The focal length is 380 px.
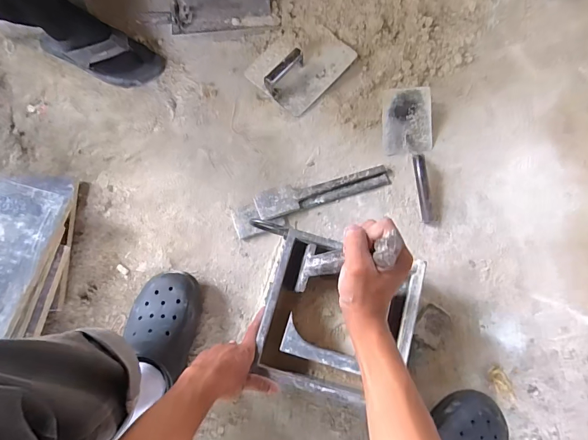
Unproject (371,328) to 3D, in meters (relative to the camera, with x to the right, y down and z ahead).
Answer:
(0.077, 0.108, 0.372)

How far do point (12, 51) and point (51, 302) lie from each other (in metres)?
0.62

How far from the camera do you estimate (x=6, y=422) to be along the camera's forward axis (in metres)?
0.24

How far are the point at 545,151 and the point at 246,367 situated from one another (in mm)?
748

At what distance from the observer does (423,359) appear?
68.3cm

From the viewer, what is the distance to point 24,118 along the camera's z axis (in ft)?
2.65

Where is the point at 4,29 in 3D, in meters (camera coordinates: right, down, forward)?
(-0.653, -0.431, 0.848)

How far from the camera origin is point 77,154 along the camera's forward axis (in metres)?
0.78

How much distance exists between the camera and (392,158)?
2.616 feet

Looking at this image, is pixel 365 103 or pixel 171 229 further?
pixel 365 103

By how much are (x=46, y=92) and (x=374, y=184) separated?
74.4 cm

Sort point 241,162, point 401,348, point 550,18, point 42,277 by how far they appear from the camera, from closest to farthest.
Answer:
1. point 401,348
2. point 42,277
3. point 241,162
4. point 550,18

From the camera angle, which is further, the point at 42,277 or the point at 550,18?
the point at 550,18

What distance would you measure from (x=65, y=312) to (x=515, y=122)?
3.223 ft

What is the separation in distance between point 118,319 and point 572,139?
98.3cm

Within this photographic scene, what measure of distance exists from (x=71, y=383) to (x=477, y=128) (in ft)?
2.79

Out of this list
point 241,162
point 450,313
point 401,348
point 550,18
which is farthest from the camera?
point 550,18

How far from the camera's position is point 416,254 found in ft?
2.42

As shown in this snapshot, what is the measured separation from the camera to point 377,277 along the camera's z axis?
1.203 ft

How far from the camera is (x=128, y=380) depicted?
0.46m

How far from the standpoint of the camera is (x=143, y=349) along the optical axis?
0.59 meters

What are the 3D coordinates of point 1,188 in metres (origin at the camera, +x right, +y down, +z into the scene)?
(-0.512, -0.055, 0.657)

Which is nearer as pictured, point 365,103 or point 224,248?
point 224,248
